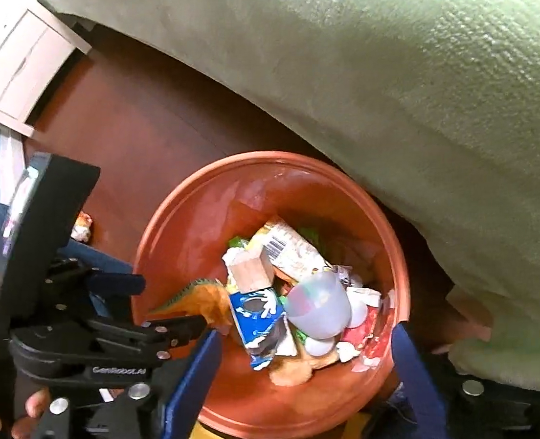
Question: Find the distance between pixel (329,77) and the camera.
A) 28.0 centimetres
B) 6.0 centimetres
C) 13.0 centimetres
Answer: C

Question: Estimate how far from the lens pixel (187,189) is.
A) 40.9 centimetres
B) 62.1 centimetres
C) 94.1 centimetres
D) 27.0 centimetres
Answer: D

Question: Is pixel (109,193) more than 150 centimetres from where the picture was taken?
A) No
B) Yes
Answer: A

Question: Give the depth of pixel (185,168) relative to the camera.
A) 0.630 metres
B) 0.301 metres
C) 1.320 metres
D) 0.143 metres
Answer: A

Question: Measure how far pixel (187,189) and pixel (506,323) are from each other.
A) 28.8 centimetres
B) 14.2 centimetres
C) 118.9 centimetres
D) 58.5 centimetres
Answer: A

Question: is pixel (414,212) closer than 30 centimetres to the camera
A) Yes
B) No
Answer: A

